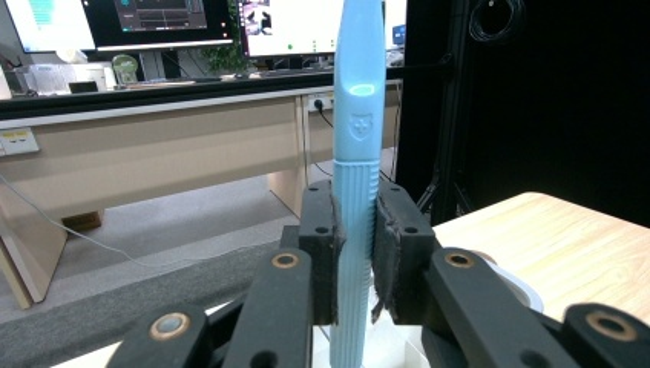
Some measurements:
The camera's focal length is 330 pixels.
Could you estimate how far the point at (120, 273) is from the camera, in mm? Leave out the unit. 1505
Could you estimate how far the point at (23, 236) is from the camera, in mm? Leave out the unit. 1273
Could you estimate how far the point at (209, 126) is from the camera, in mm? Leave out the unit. 1419
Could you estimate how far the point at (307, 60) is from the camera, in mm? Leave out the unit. 1901
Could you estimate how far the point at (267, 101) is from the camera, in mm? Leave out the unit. 1494
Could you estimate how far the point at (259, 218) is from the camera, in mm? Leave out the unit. 1944
